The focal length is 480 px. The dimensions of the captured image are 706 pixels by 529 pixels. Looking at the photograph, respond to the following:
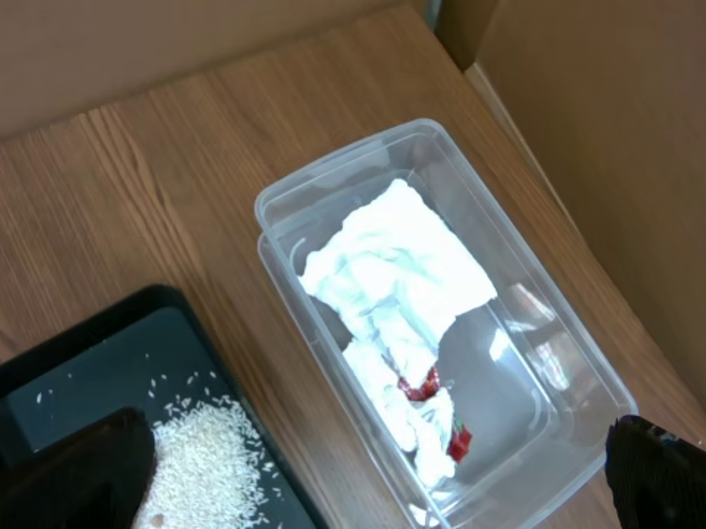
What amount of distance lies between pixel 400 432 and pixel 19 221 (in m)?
0.388

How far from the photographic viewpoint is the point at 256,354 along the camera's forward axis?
17.25 inches

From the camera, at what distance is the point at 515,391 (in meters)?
0.459

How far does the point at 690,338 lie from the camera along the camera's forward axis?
18.46 inches

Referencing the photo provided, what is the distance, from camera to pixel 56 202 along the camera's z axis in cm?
45.5

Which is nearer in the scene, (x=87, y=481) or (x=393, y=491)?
(x=87, y=481)

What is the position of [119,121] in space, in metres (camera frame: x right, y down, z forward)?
(-0.230, -0.142, 0.487)

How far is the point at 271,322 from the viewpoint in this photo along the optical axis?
0.449m

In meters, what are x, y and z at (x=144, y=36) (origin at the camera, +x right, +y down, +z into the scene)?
(-0.189, -0.208, 0.446)

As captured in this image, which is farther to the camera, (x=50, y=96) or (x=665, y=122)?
(x=50, y=96)

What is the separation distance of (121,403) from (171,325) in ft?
0.242

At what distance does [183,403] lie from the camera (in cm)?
41.4

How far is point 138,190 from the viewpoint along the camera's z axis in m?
0.469

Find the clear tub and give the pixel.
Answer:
(558, 426)

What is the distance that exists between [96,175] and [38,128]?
0.240 ft

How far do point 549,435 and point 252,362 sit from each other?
0.290m

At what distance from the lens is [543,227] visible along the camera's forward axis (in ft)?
1.720

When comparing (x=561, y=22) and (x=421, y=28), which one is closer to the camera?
(x=561, y=22)
